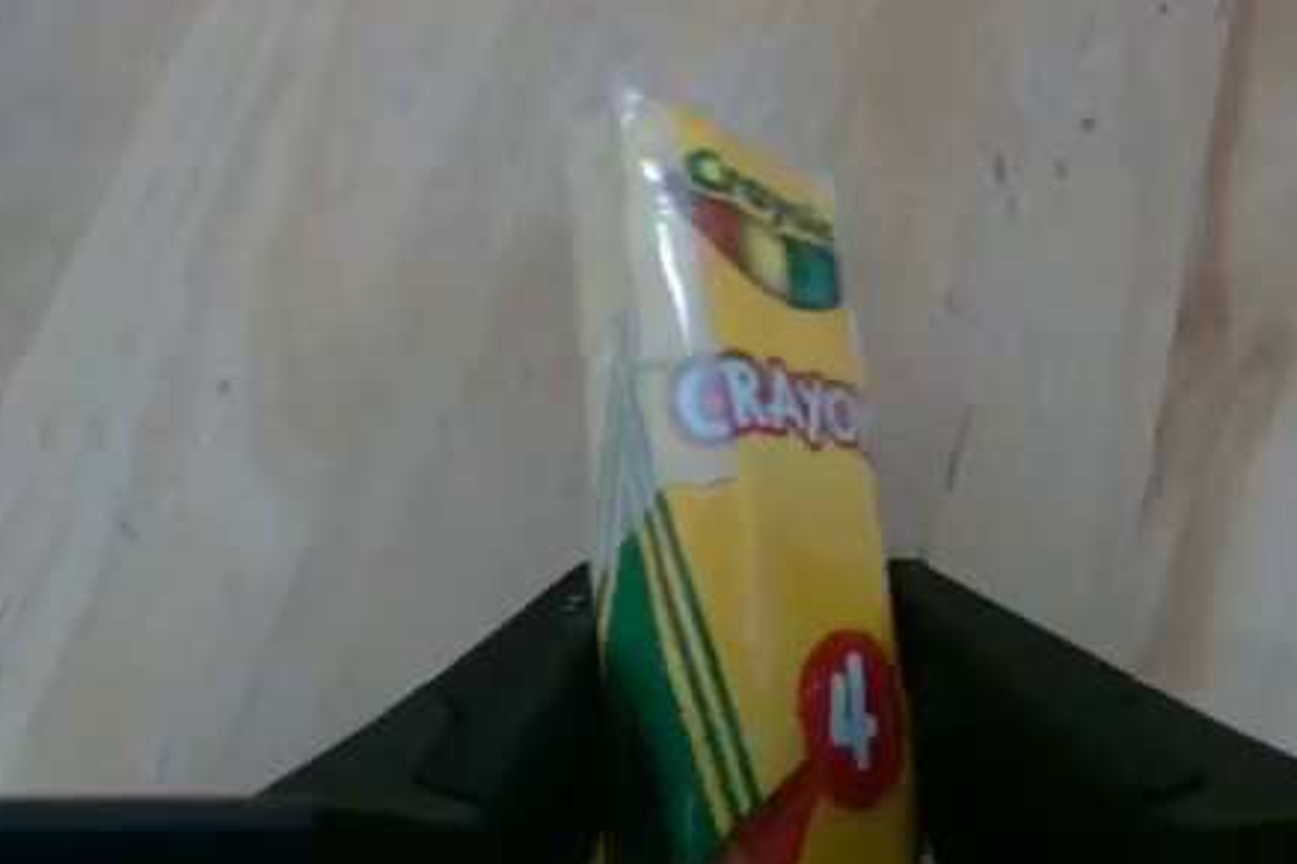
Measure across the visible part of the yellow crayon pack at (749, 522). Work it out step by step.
Physical size ≈ 2.7 cm
Opposite edges: (598, 522), (880, 522)
Apparent size = 880 − 598 = 282 px
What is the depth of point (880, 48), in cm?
12.5
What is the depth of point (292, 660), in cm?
11.1
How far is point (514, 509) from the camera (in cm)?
11.4
